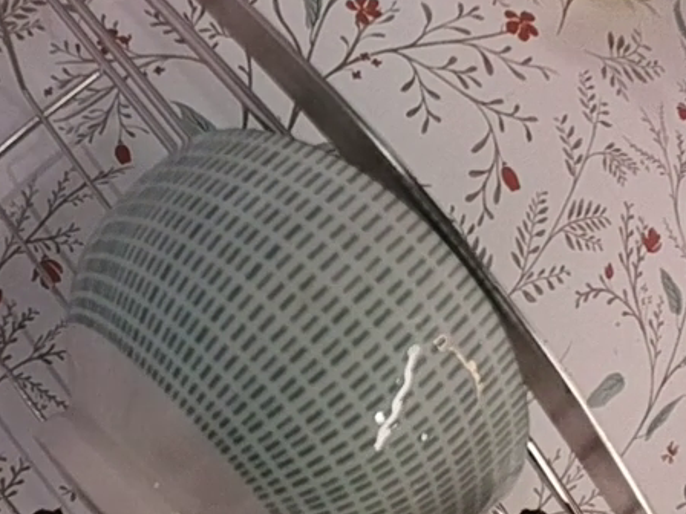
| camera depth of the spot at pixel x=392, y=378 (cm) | 7.0 |
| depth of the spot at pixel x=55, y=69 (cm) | 18.0 |
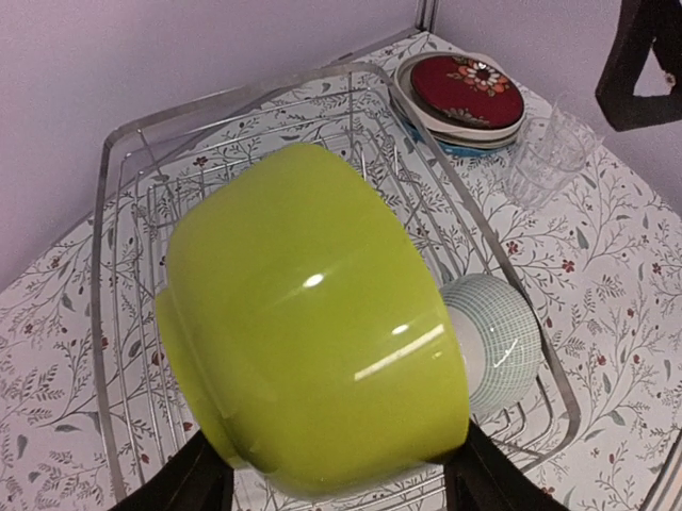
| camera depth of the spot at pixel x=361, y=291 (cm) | 6.4 |
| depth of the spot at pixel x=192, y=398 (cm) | 6.9 |
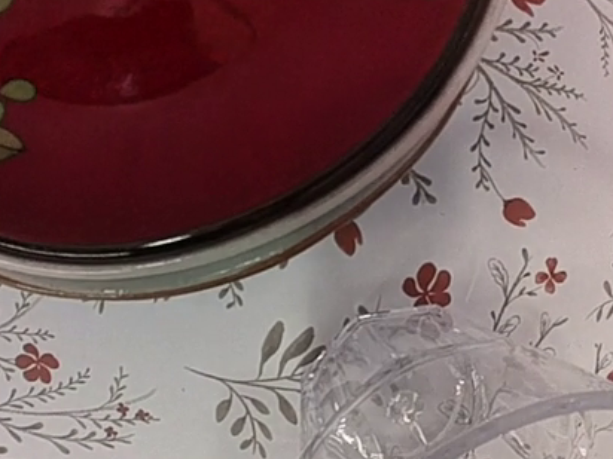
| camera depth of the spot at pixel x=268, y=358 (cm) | 15.1 |
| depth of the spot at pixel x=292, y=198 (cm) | 9.5 |
